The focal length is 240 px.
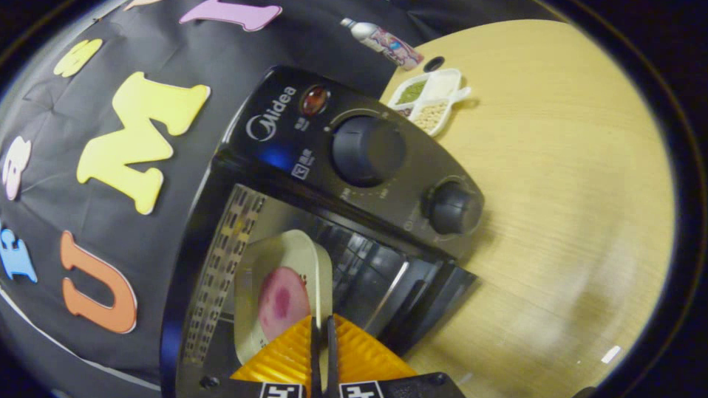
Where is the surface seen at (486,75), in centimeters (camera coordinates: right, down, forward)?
(19.8, -20.6, 25.8)

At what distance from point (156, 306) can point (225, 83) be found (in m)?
0.670

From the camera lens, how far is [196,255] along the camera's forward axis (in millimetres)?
98

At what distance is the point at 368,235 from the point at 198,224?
9.3 cm

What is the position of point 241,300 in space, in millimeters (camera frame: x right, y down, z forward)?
(-113, 117, 201)

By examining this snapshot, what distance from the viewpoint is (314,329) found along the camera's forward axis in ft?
0.375

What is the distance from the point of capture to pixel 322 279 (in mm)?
139

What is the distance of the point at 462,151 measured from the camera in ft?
0.838

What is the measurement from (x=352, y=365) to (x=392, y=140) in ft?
0.372

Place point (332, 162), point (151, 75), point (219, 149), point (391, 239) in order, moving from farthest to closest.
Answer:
1. point (151, 75)
2. point (391, 239)
3. point (332, 162)
4. point (219, 149)

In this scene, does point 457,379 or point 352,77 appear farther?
point 352,77

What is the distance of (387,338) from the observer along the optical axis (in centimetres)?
16.9

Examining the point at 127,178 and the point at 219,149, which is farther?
the point at 127,178

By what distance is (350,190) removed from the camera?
11.6 centimetres

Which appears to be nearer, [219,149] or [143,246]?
[219,149]

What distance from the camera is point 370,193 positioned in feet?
0.400

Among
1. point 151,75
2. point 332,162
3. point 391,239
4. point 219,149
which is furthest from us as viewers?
point 151,75

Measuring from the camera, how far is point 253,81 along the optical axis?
1.534ft

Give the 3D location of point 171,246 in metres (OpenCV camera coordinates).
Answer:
(-0.421, 0.117, 0.422)

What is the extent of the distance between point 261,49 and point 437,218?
615mm

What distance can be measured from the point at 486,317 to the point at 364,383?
140 millimetres

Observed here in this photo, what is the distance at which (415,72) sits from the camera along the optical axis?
42.2cm

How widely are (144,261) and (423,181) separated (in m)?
0.621
